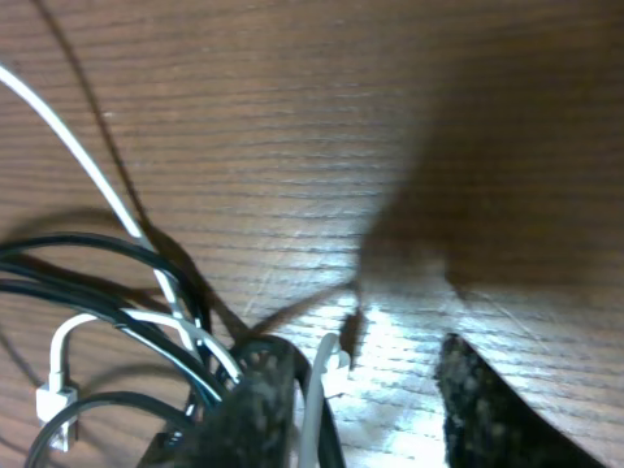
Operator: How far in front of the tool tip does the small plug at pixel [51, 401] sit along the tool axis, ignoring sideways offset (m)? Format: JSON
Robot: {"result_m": 0.049}
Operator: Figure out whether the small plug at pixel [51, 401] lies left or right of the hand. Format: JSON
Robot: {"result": "left"}
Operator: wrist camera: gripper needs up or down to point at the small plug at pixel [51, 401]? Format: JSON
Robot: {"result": "down"}
